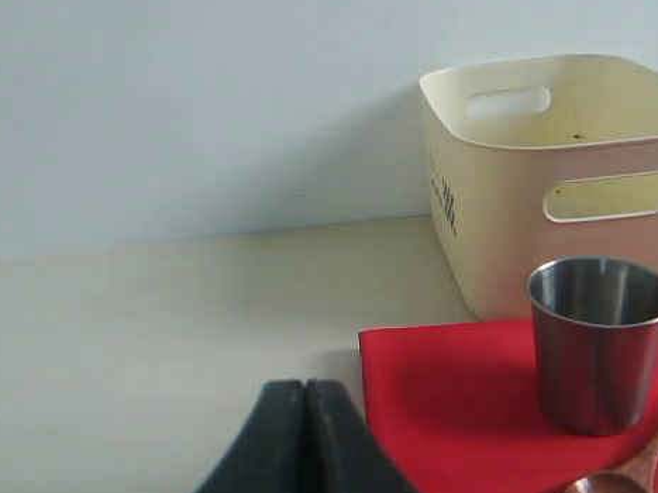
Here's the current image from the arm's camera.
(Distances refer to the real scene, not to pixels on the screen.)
Find the distance between the spot at (624, 228) and the spot at (243, 278). A rough figure will do. Don't use digits.
Answer: Three hundred ten millimetres
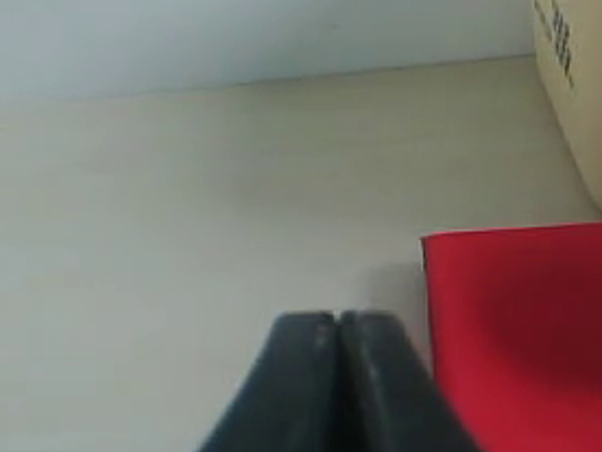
Find the distance between the spot at (513, 94) and the spot at (352, 153). A rough figure will do. Don't use digits.
Answer: One hundred eleven millimetres
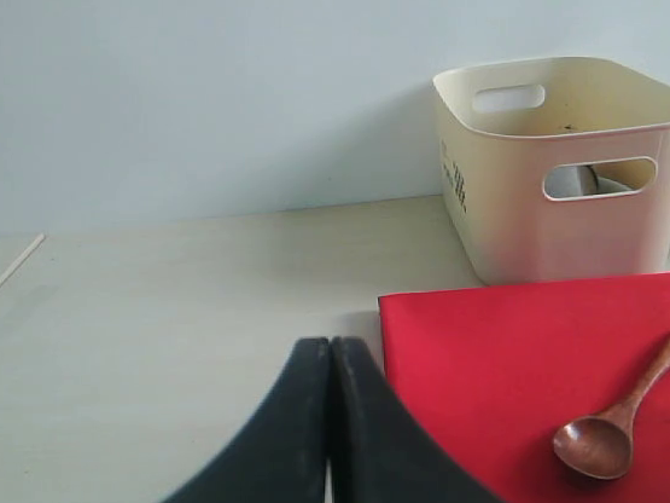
Find the distance between the spot at (479, 376) and the spot at (601, 455). A rough figure will do. Don't use digits.
Answer: Eighty-five millimetres
